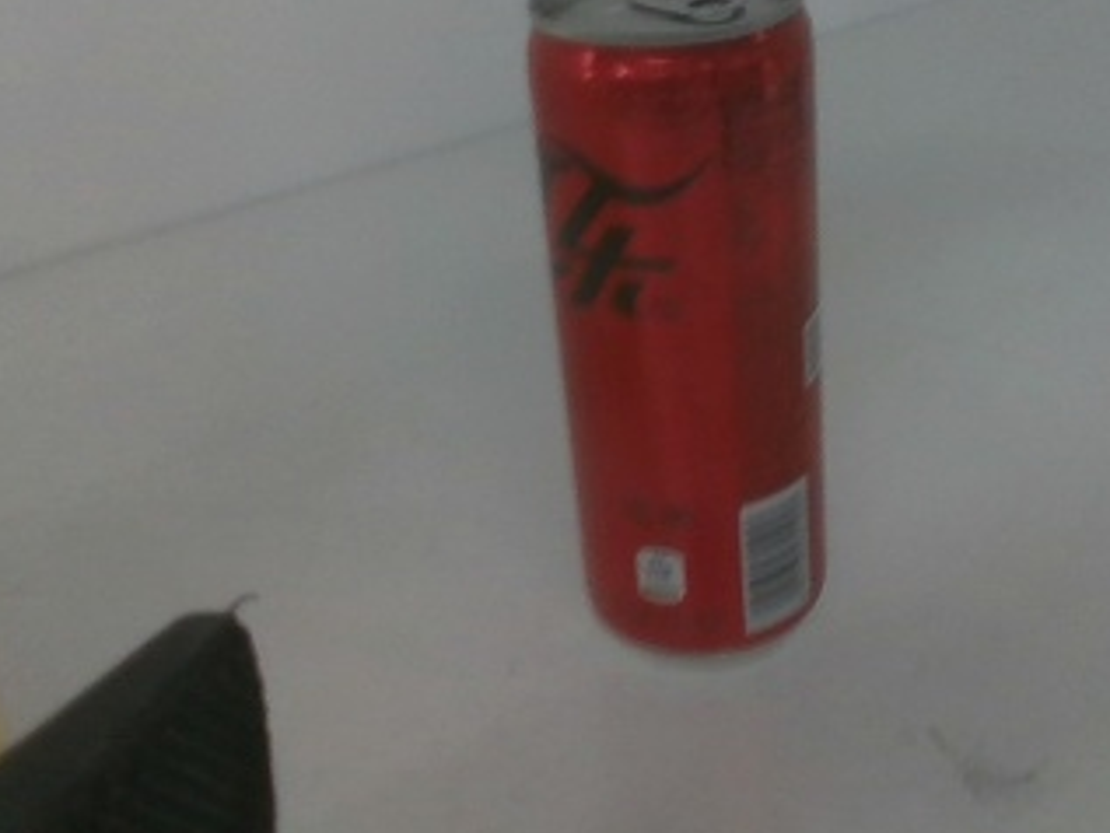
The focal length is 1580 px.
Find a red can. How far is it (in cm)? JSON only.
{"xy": [674, 99], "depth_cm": 28.9}
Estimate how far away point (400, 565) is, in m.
0.406
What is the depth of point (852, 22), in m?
0.716
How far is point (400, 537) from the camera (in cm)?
41.6
